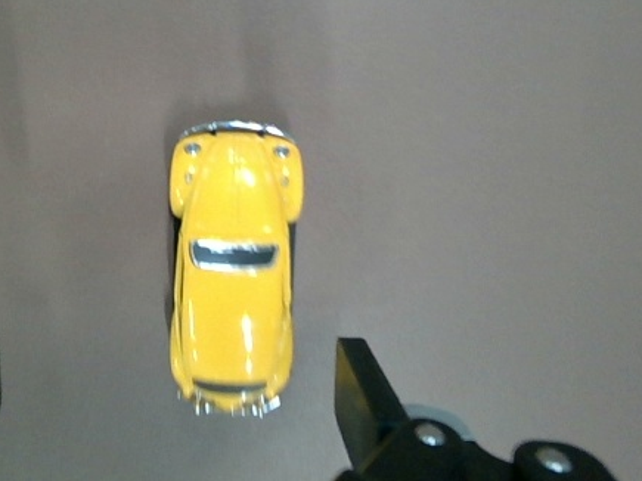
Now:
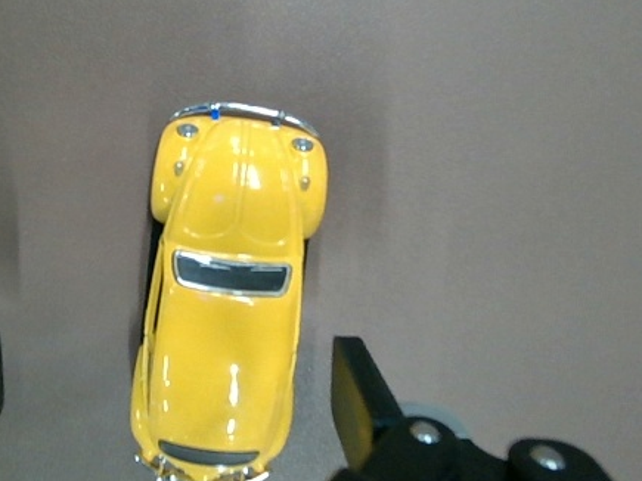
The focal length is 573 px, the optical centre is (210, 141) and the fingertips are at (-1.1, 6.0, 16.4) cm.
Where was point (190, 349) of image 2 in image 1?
[209, 313]
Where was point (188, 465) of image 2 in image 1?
[218, 396]
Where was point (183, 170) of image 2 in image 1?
[192, 179]
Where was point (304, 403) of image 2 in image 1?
[304, 347]
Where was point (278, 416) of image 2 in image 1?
[281, 355]
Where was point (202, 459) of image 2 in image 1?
[225, 390]
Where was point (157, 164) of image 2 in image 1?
[172, 174]
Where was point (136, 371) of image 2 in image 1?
[171, 330]
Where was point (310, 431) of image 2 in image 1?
[311, 369]
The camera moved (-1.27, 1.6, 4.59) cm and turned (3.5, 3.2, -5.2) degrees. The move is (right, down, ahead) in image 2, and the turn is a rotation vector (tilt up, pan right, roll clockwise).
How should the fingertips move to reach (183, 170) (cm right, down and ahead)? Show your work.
Same point in image 1: (192, 179)
Lens distortion: small
Corrected for the turn = (192, 179) rotated by (-3.5, -3.2, 5.2) degrees = (155, 211)
Disparity in y = 211 - 170 = 41 px
Pixels from centre = 211 - 141 = 70 px
Depth = (focal length * move down - pixels from centre * move ahead) / disparity = (573 * 1.6 - 70 * 4.59) / 41 = (916.8 - 321.3) / 41 = 595.5 / 41 = 14.5 cm
Right of the camera = (x - centre x) * depth / focal length = (183 - 210) * 14.5 / 573 = -0.7 cm
Down from the camera = (y - centre y) * depth / focal length = (170 - 141) * 14.5 / 573 = 0.7 cm
From the fingertips = (right, down, depth) - fingertips = (-0.7, 0.7, 14.5) - (-1.1, 6.0, 16.4) = (0.4, -5.3, -1.9) cm
Would closing now pinch that exact spot? no
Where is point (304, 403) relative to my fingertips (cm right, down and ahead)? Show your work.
Same point in image 1: (304, 347)
Lens distortion: small
Corrected for the turn = (304, 347) rotated by (-3.5, -3.2, 5.2) degrees = (252, 392)
Disparity in x = 252 - 304 = -52 px
Pixels from centre = 252 - 210 = 42 px
Depth = (focal length * move right - pixels from centre * move ahead) / disparity = (573 * (-1.27) - 42 * 4.59) / (-52) = (-727.71 - 192.78) / (-52) = -920.49 / (-52) = 17.7 cm
Right of the camera = (x - centre x) * depth / focal length = (304 - 210) * 17.7 / 573 = 2.9 cm
Down from the camera = (y - centre y) * depth / focal length = (403 - 141) * 17.7 / 573 = 8.1 cm
From the fingertips = (right, down, depth) - fingertips = (2.9, 8.1, 17.7) - (-1.1, 6.0, 16.4) = (4.0, 2.1, 1.3) cm
Would closing now pinch that exact spot? no
